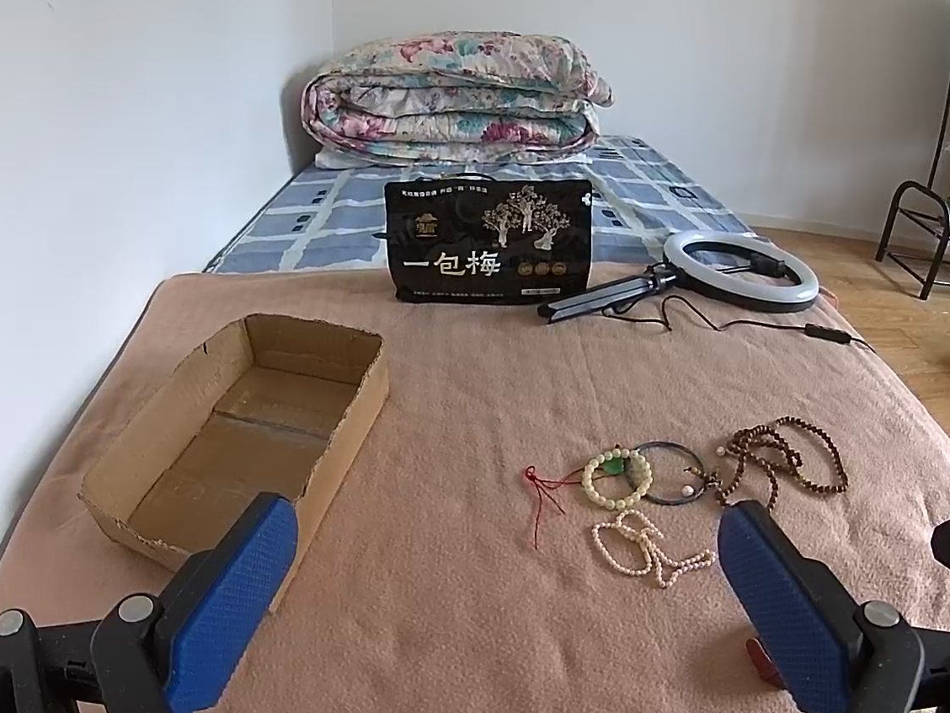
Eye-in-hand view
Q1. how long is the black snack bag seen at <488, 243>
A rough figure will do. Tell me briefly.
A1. It's 25 cm long.

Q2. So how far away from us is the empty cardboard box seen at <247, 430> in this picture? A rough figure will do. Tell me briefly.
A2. Close to 43 cm.

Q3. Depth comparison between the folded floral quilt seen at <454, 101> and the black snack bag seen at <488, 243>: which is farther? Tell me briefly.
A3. The folded floral quilt is farther.

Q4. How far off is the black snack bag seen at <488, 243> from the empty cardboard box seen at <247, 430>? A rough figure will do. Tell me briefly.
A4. approx 34 cm

